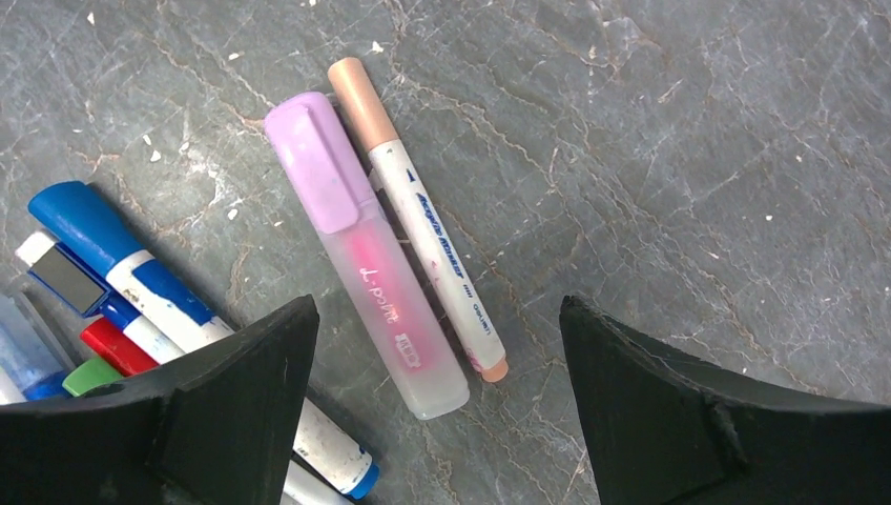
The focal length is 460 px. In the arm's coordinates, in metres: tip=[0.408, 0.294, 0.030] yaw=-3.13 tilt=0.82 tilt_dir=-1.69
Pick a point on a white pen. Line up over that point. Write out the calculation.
White pen: at (436, 253)
Spot straight below the gripper: (434, 299)
Error right in the image ≈ 0.000 m
Error up in the image ≈ 0.016 m
Image right, in the arm's axes = (cos(yaw), sin(yaw)) = (cos(-3.13), sin(-3.13)) = (-1.000, -0.012)
Image up, in the arm's axes = (-sin(yaw), cos(yaw)) = (0.012, -1.000)
Move = error right * image right + error up * image up = 0.000 * (-1.000, -0.012) + 0.016 * (0.012, -1.000) = (0.000, -0.016) m
Target = tip + move = (0.408, 0.294) + (0.000, -0.016) = (0.408, 0.278) m
Distance to move = sqrt(0.000^2 + (-0.016)^2) = 0.016 m
Already lined up (within 0.02 m)? 0.016 < 0.02, so yes
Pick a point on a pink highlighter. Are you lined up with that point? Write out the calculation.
Pink highlighter: at (368, 284)
Spot straight below the gripper: (434, 299)
Error right in the image ≈ -0.023 m
Error up in the image ≈ 0.006 m
Image right, in the arm's axes = (cos(yaw), sin(yaw)) = (cos(-3.13), sin(-3.13)) = (-1.000, -0.012)
Image up, in the arm's axes = (-sin(yaw), cos(yaw)) = (0.012, -1.000)
Move = error right * image right + error up * image up = -0.023 * (-1.000, -0.012) + 0.006 * (0.012, -1.000) = (0.023, -0.006) m
Target = tip + move = (0.408, 0.294) + (0.023, -0.006) = (0.431, 0.288) m
Distance to move = sqrt(0.023^2 + (-0.006)^2) = 0.024 m
Lined up (within 0.02 m)? 0.024 >= 0.02, so no
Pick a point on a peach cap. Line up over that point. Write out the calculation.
Peach cap: at (359, 89)
Spot straight below the gripper: (434, 299)
Error right in the image ≈ -0.025 m
Error up in the image ≈ 0.070 m
Image right, in the arm's axes = (cos(yaw), sin(yaw)) = (cos(-3.13), sin(-3.13)) = (-1.000, -0.012)
Image up, in the arm's axes = (-sin(yaw), cos(yaw)) = (0.012, -1.000)
Move = error right * image right + error up * image up = -0.025 * (-1.000, -0.012) + 0.070 * (0.012, -1.000) = (0.026, -0.070) m
Target = tip + move = (0.408, 0.294) + (0.026, -0.070) = (0.434, 0.224) m
Distance to move = sqrt(0.026^2 + (-0.070)^2) = 0.075 m
Already lined up (within 0.02 m)? 0.075 >= 0.02, so no
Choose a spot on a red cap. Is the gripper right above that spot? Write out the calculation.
Red cap: at (116, 345)
Spot straight below the gripper: (434, 299)
Error right in the image ≈ -0.105 m
Error up in the image ≈ -0.013 m
Image right, in the arm's axes = (cos(yaw), sin(yaw)) = (cos(-3.13), sin(-3.13)) = (-1.000, -0.012)
Image up, in the arm's axes = (-sin(yaw), cos(yaw)) = (0.012, -1.000)
Move = error right * image right + error up * image up = -0.105 * (-1.000, -0.012) + (-0.013) * (0.012, -1.000) = (0.105, 0.014) m
Target = tip + move = (0.408, 0.294) + (0.105, 0.014) = (0.513, 0.308) m
Distance to move = sqrt(0.105^2 + 0.014^2) = 0.106 m
Lined up (within 0.02 m)? 0.106 >= 0.02, so no
